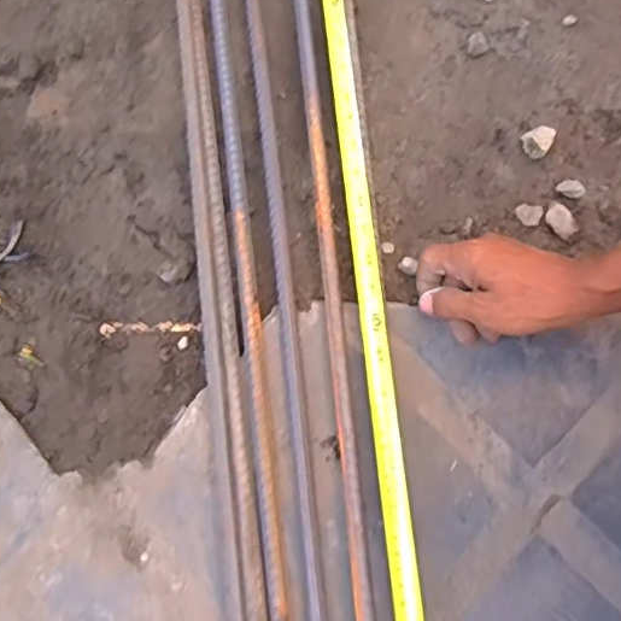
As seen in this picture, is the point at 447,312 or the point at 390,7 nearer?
the point at 447,312

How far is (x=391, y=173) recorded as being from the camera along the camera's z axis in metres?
0.58

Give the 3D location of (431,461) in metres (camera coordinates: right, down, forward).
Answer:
(0.090, 0.112, 0.510)

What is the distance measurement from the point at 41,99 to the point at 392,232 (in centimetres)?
33.6

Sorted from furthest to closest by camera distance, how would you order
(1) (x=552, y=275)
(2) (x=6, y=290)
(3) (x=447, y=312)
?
(2) (x=6, y=290) > (3) (x=447, y=312) > (1) (x=552, y=275)

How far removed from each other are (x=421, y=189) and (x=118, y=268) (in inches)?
10.58

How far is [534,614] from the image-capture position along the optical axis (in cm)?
48.5

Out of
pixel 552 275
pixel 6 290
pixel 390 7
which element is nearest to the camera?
pixel 552 275

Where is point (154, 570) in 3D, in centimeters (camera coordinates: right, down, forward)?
(-11.0, 18.4, 50.2)

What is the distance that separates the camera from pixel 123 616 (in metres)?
0.50

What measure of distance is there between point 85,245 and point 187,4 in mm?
233

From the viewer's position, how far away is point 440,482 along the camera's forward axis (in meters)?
0.51

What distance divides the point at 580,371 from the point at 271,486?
0.25 meters

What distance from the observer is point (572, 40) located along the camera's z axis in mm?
633

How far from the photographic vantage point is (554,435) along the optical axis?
1.670 feet

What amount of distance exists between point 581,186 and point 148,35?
41.9cm

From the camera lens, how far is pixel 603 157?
589 mm

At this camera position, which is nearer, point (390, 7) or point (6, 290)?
point (6, 290)

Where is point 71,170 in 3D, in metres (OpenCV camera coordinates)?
(-0.210, -0.124, 0.599)

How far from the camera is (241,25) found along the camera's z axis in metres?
0.61

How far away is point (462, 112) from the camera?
23.79 inches

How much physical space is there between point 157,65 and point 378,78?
0.20 m

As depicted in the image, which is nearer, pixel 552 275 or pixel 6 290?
pixel 552 275
